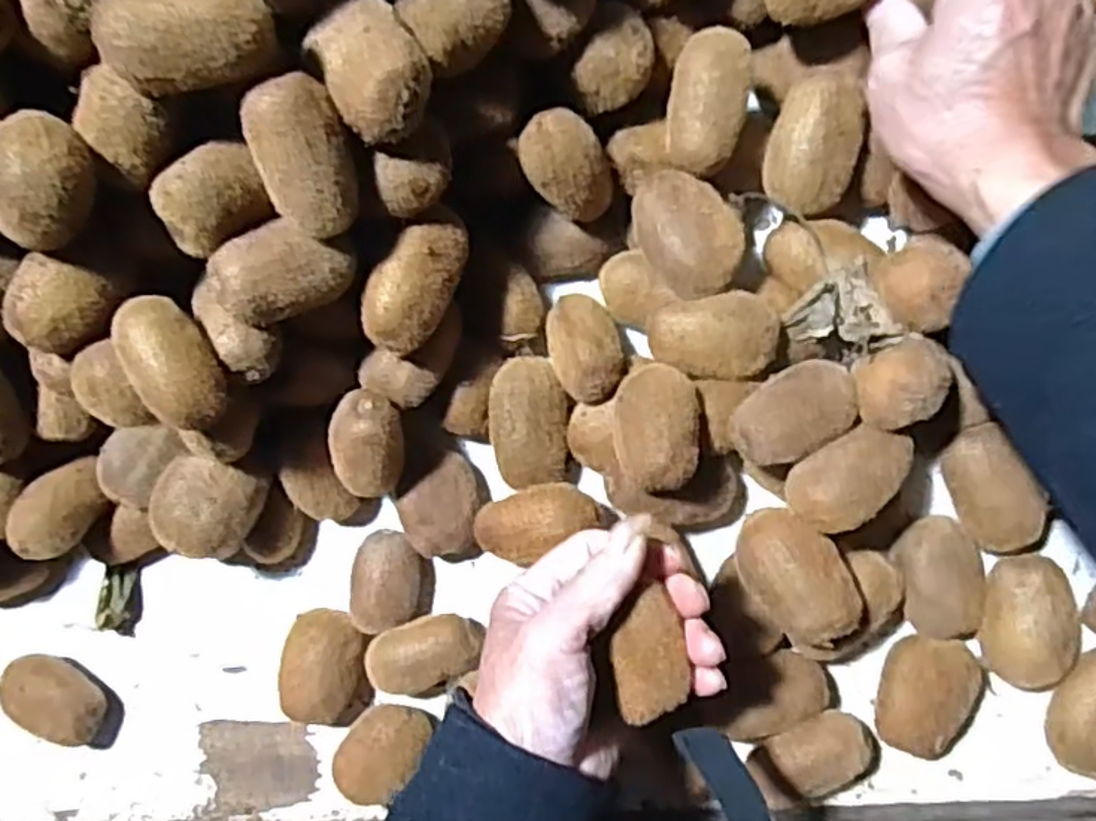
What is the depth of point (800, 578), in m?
0.415
